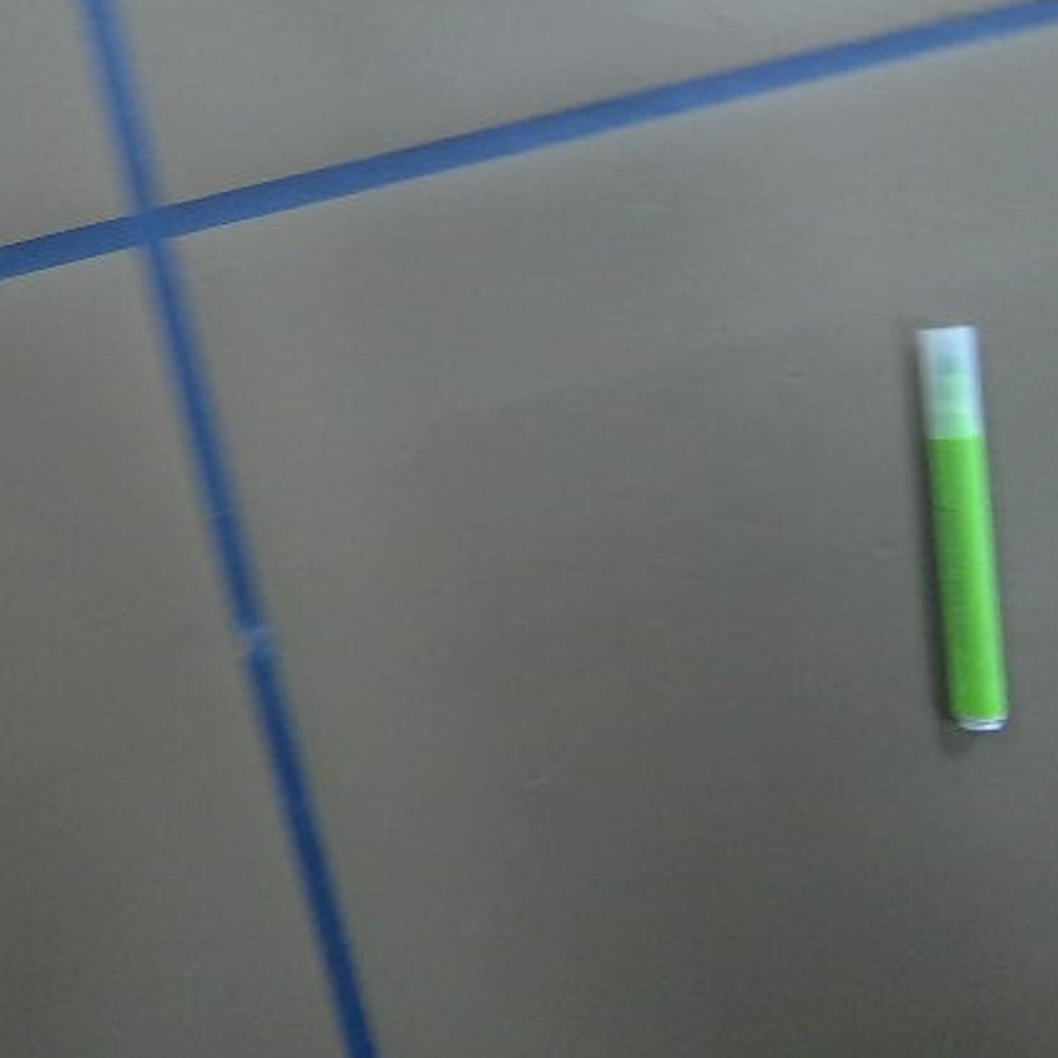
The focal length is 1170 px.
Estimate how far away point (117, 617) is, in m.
0.320
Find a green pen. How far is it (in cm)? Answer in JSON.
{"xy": [950, 352], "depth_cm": 32.9}
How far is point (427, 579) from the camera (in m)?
0.326
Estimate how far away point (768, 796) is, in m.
0.345
